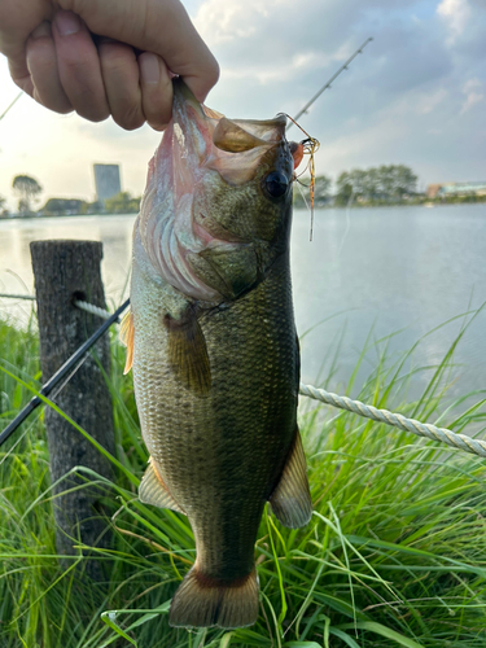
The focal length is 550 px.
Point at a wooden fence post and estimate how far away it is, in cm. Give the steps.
Location: (79, 392)
Edges: (66, 241), (95, 578)
Size in the image = √((95 − 66)² + (578 − 241)²) = 338 px
True size ≈ 60.0 cm
Depth = focal length × true size ÷ size in the image = 550 × 60.0 ÷ 338 = 97.6 cm
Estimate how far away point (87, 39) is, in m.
0.511
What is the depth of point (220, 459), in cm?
57.6
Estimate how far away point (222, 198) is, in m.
0.567
